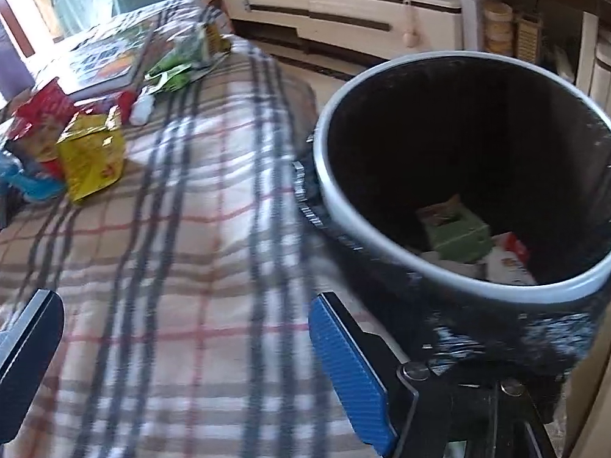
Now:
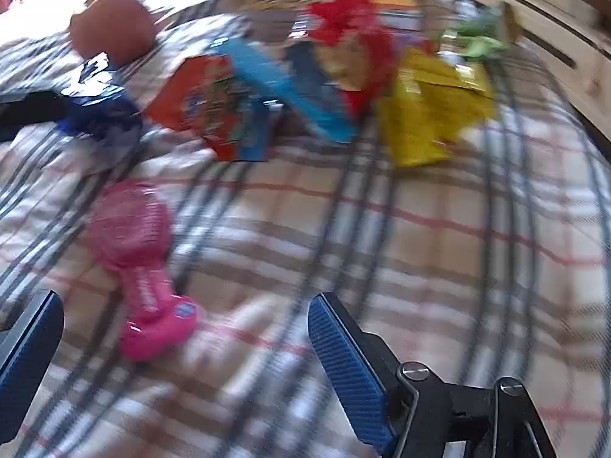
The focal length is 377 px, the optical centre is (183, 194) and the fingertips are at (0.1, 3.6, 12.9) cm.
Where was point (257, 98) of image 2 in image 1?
[0, 185]
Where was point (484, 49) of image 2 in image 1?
[169, 79]
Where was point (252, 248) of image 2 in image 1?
out of view
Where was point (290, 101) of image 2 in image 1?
[13, 182]
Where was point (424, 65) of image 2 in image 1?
[76, 125]
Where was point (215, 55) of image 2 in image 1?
out of view
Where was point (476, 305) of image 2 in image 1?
[116, 274]
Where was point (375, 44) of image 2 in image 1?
[64, 120]
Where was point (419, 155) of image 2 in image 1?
[89, 188]
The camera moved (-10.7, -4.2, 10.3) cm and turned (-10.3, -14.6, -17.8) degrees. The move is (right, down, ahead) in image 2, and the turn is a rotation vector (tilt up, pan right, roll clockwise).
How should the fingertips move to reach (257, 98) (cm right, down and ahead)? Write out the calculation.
Same point in image 1: (0, 185)
Lens distortion: too large to triangulate
Depth ≈ 21.1 cm
Right of the camera ≈ 4.3 cm
Down from the camera ≈ -5.6 cm
Offset = (right, down, depth) - fingertips = (4.3, -5.6, 21.1) - (0.1, 3.6, 12.9) = (4.2, -9.2, 8.2) cm
Between the fingers? no
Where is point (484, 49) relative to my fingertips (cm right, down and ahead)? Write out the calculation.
Same point in image 1: (169, 79)
Lens distortion: too large to triangulate
Depth ≈ 18.5 cm
Right of the camera ≈ 21.0 cm
Down from the camera ≈ -10.1 cm
Offset = (right, down, depth) - fingertips = (21.0, -10.1, 18.5) - (0.1, 3.6, 12.9) = (20.9, -13.7, 5.6) cm
Between the fingers? no
